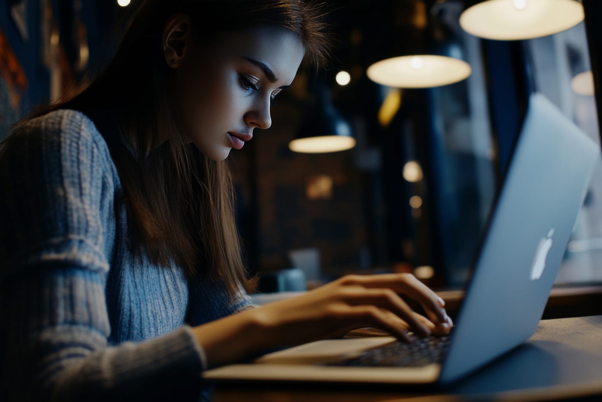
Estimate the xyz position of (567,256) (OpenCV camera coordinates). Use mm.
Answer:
(1449, 302, 2592)

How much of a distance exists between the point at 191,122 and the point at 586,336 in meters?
0.82

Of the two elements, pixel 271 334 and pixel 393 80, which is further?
pixel 393 80

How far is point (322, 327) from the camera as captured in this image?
21.2 inches

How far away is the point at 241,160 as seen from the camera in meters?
7.79

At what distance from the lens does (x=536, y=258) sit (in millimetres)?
601

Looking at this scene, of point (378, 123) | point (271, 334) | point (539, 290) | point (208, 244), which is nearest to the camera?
point (271, 334)

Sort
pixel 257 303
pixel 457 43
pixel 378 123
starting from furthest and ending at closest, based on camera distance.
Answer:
pixel 378 123 > pixel 457 43 > pixel 257 303

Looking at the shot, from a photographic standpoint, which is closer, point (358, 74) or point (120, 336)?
point (120, 336)

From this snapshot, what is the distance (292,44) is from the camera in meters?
1.07

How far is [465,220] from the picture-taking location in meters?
4.32

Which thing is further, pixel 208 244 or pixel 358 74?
pixel 358 74

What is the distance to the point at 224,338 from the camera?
532 millimetres

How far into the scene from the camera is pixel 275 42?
3.35 feet

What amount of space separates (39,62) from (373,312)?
96.3 inches

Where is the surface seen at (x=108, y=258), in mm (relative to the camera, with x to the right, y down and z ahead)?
(-311, 92, 771)

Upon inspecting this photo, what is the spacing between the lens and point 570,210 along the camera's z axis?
0.71m

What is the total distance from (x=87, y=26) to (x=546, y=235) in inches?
169

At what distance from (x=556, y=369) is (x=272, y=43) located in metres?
0.80

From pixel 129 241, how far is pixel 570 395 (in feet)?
2.15

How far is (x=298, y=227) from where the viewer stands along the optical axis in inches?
313

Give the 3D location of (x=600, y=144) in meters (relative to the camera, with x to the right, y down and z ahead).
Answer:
(0.74, -0.14, 1.18)

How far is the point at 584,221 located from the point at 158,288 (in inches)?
91.6
